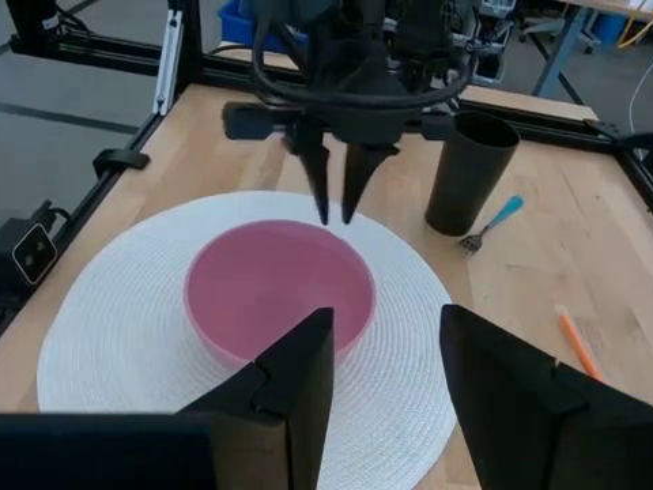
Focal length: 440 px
To grasp the black cup, what opening width is needed, in cm? Roughly is fine. 6
What's the physical length of the black cup, in cm? Roughly is fine. 14
So how far away from us is the orange stick in this picture, in cm? Roughly is fine. 45
Which is closer: the black cup, the pink bowl? pink bowl
